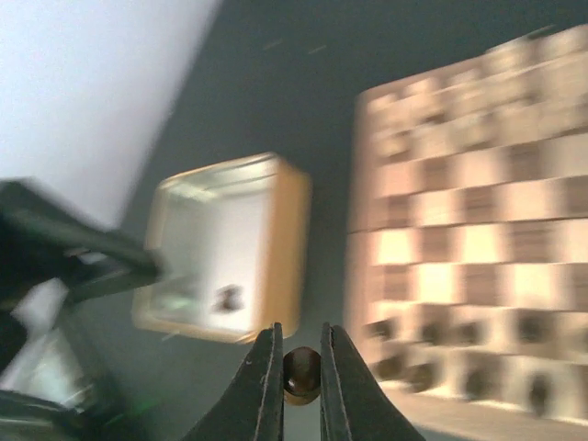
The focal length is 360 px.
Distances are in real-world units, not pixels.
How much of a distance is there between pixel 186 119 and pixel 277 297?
36.4 cm

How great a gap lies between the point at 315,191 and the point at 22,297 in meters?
0.271

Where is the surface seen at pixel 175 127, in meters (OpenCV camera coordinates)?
(-0.190, -0.155, 0.590)

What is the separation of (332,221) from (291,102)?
17.1 centimetres

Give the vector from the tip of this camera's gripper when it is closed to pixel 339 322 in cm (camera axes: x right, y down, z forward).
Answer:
(4.2, 5.9, 23.4)

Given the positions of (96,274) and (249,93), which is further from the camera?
(249,93)

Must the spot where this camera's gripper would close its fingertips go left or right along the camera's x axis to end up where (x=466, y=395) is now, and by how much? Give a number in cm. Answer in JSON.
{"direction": "right", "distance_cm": 11.4}

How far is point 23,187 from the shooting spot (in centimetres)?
15.5

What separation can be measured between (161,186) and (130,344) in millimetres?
238

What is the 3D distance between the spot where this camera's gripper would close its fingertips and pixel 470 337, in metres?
0.196

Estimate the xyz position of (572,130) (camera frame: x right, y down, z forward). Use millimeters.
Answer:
(190, -61, 239)

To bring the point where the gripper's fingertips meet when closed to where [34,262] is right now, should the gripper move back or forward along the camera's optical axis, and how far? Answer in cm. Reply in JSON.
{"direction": "forward", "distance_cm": 6.8}

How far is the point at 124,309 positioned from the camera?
21.26 inches

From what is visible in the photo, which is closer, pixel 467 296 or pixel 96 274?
pixel 96 274

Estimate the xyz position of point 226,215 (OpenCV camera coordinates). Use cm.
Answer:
(-8.1, -0.8, 45.5)

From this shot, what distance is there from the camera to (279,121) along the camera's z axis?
444 millimetres

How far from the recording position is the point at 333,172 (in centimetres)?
37.6

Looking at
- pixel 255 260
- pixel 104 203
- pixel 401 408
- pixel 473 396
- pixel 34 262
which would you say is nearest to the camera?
pixel 34 262

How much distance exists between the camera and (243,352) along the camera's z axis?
1.265 feet

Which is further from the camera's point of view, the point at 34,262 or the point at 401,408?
the point at 401,408

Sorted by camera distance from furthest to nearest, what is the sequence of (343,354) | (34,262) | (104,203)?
(104,203)
(34,262)
(343,354)

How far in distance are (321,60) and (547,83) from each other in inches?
9.77

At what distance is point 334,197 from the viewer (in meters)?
0.367

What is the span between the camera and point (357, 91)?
38.5 cm

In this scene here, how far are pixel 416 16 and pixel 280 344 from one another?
39.5 centimetres

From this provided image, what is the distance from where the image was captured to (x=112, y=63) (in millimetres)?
603

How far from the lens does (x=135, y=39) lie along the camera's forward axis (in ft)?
2.021
